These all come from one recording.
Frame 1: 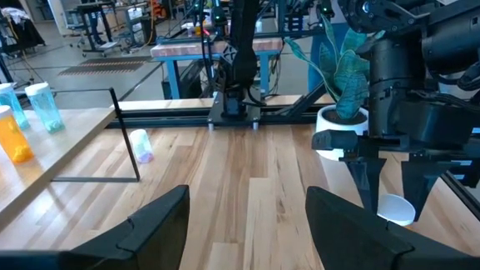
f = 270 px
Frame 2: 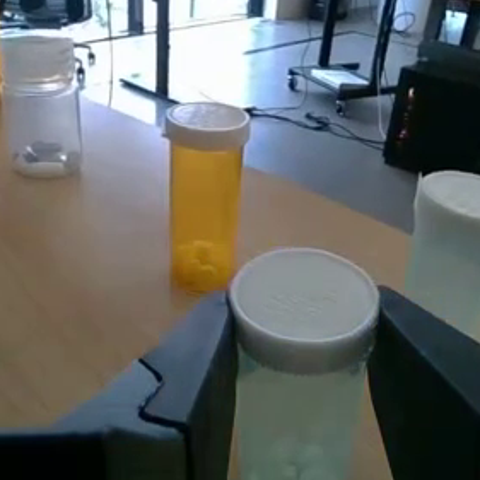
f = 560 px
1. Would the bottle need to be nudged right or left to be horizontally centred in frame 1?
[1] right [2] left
[1] right
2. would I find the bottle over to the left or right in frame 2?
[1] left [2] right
[1] left
